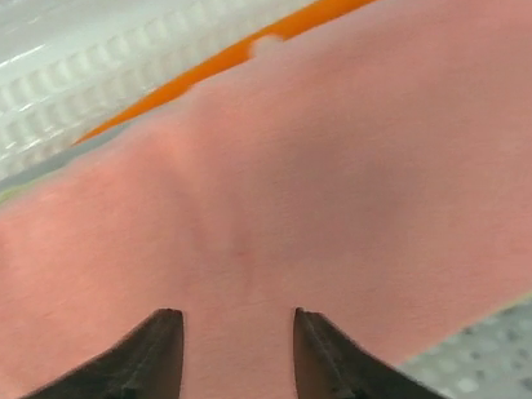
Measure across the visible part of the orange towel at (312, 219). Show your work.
Physical span ≈ 12.5 cm
Opposite edges: (224, 73), (398, 362)
Apparent span = √((398 - 224)² + (362 - 73)²) = 337 px
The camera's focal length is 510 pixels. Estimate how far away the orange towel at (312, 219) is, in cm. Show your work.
Distance = focal length · physical span / apparent span = 510 · 12.5 / 337 = 18.9 cm
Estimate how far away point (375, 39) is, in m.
0.167
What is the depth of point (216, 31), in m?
0.234
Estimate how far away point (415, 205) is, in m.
0.185
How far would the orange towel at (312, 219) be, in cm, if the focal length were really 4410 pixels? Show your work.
Distance = focal length · physical span / apparent span = 4410 · 12.5 / 337 = 163.6 cm
